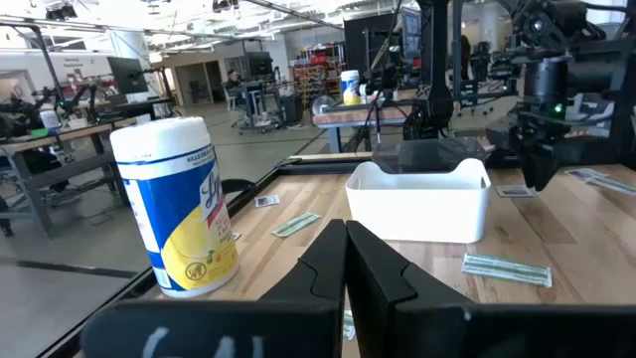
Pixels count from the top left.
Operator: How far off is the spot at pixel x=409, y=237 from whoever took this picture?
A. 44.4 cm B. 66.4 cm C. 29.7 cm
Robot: A. 44.4 cm
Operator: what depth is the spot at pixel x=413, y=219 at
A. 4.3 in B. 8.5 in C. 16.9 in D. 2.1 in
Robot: C. 16.9 in
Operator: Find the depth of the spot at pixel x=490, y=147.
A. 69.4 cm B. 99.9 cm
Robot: A. 69.4 cm
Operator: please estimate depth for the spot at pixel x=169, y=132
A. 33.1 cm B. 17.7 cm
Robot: A. 33.1 cm
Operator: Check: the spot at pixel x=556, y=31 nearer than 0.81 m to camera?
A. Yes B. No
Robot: A. Yes
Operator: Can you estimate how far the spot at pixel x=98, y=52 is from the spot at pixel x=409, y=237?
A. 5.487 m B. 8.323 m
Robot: A. 5.487 m
